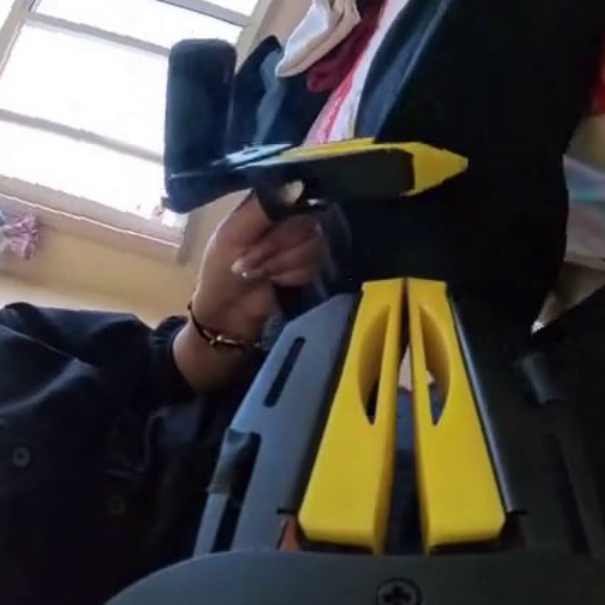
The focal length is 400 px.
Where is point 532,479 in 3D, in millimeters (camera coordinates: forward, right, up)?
(58, 39, -32)

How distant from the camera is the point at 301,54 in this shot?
0.845 meters

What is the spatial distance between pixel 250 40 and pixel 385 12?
1.458 metres

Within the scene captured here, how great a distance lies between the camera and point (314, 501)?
0.065 metres

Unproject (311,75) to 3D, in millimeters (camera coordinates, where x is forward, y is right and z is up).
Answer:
(891, 1, 554)

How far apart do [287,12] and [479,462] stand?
7.350ft

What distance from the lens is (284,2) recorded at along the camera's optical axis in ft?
5.617

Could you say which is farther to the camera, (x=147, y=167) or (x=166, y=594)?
(x=147, y=167)

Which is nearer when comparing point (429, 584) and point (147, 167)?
point (429, 584)

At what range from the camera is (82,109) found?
6.272 feet

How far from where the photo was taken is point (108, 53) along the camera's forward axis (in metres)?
1.852

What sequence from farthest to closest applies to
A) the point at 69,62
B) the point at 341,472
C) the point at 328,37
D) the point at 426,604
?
the point at 69,62 > the point at 328,37 > the point at 341,472 > the point at 426,604

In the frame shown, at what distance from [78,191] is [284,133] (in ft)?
4.949

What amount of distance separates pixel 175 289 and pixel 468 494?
2077 millimetres

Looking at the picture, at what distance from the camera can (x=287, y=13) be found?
1729mm

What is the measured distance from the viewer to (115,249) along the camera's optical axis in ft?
6.343

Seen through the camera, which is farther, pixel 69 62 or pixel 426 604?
pixel 69 62

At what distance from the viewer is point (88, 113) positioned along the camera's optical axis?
1923mm

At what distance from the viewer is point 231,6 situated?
190.2cm

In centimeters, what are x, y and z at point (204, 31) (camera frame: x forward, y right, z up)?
(191.3, -61.6, 147.1)

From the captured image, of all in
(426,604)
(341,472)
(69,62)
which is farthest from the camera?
(69,62)

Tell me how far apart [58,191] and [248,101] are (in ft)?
4.832

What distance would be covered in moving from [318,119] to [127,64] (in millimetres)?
1605
